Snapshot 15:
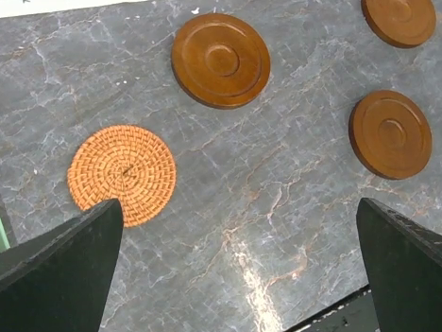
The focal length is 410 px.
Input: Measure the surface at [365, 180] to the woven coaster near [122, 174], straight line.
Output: 0.268 metres
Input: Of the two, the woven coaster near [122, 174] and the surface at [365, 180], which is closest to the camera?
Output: the woven coaster near [122, 174]
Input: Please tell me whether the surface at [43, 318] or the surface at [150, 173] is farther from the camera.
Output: the surface at [150, 173]
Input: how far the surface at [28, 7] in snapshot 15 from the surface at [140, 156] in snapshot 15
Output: 0.187 metres
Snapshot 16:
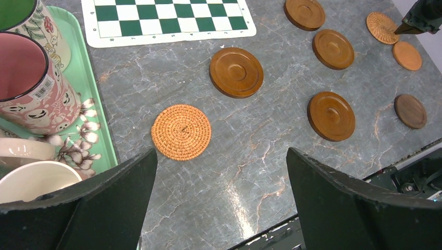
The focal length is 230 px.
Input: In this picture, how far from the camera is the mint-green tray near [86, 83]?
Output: 0.366 metres
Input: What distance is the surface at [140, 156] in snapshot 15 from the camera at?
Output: 0.401 metres
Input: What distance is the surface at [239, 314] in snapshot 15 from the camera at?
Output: 0.393 metres
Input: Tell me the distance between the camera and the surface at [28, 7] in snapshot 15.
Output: 0.412 metres
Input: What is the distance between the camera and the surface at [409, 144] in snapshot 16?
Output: 0.508 metres
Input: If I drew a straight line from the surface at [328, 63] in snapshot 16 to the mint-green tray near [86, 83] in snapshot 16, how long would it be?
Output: 0.493 metres
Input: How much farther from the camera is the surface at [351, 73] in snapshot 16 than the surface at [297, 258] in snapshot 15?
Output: 0.116 metres
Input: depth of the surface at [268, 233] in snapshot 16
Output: 0.365 metres
